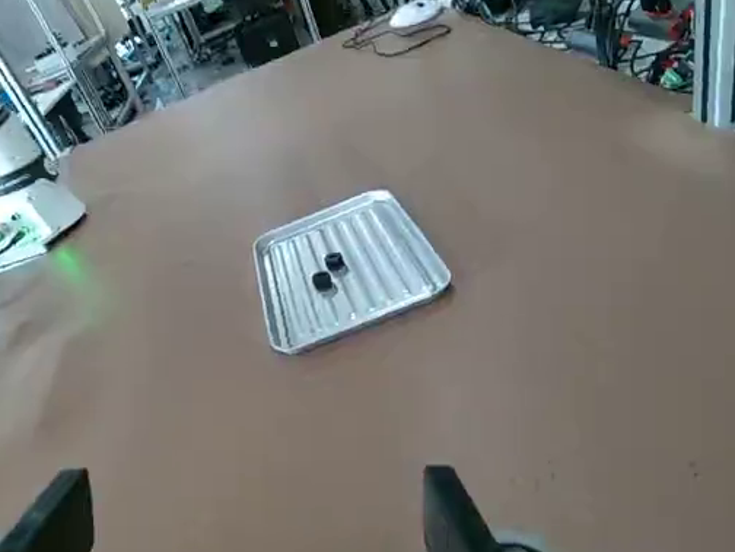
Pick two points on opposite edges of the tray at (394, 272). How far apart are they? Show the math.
Physical size ≈ 19.8 cm
Opposite edges: (263, 300), (423, 236)
Size in the image = sqrt((423 - 263)^2 + (300 - 236)^2) = 172 px
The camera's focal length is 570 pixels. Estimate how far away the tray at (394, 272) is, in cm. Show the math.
Distance from the camera = focal length * physical size / size in the image = 570 * 19.8 / 172 = 65.6 cm
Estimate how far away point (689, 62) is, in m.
0.743
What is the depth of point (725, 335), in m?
0.420
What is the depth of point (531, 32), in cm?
110.5
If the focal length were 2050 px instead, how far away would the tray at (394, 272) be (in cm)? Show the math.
Distance from the camera = focal length * physical size / size in the image = 2050 * 19.8 / 172 = 236.0 cm
